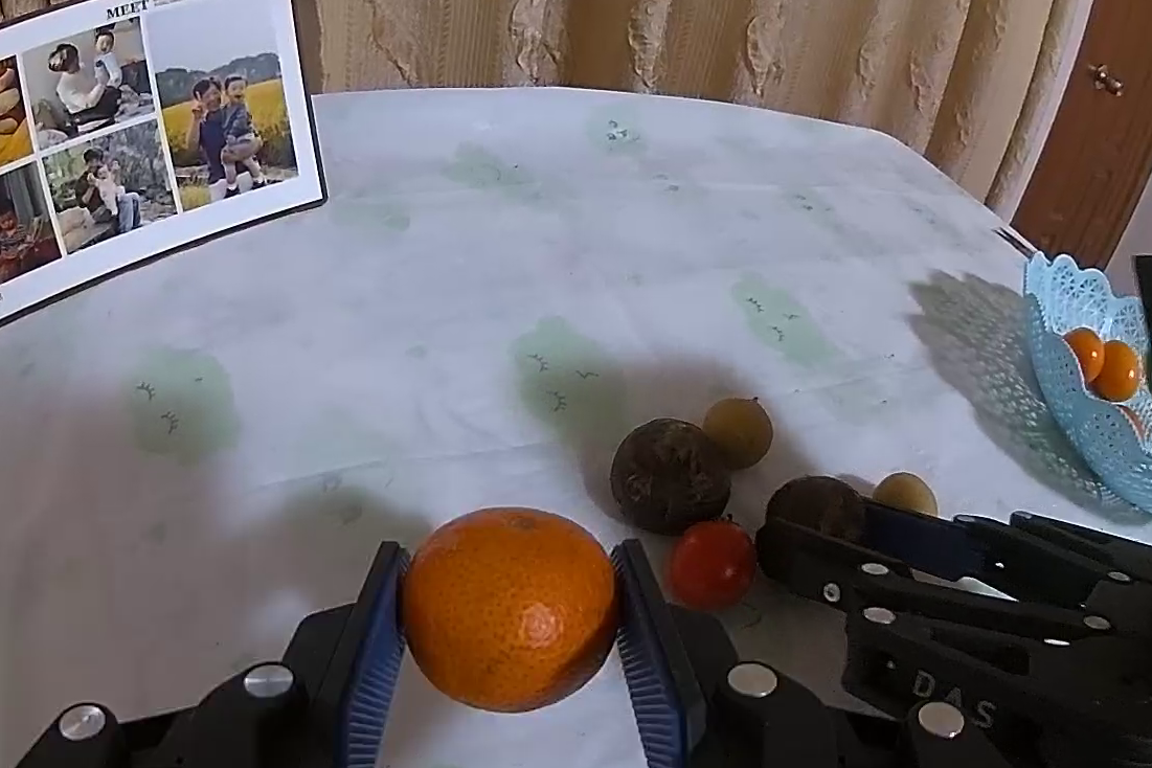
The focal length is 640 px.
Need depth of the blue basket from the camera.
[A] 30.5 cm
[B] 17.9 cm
[A] 30.5 cm
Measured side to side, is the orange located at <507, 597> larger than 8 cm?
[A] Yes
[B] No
[B] No
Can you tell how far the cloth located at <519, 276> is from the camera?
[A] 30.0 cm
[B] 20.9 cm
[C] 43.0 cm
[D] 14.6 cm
[A] 30.0 cm
